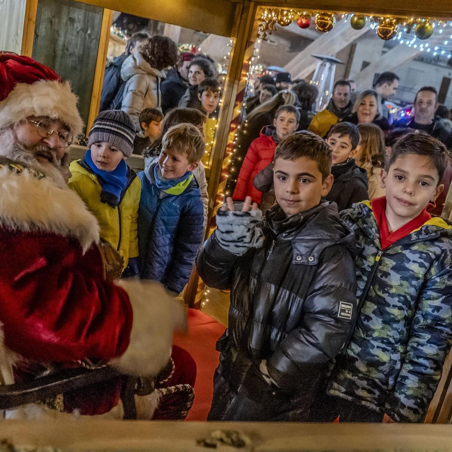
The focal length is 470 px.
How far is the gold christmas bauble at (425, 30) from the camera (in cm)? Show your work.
Opposite edges: (414, 29), (433, 29)
Physical size ≈ 13.2 cm
Apparent size = 433 - 414 = 19 px
Depth = focal length · physical size / apparent size = 470 · 13.2 / 19 = 326.5 cm
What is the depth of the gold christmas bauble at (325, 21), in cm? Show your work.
Opposite edges: (314, 22), (335, 22)
Physical size ≈ 15.0 cm
Apparent size = 335 - 314 = 21 px
Depth = focal length · physical size / apparent size = 470 · 15.0 / 21 = 335.7 cm
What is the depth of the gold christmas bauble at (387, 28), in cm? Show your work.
Opposite edges: (387, 17), (387, 40)
Physical size ≈ 15.4 cm
Apparent size = 40 - 17 = 23 px
Depth = focal length · physical size / apparent size = 470 · 15.4 / 23 = 314.7 cm
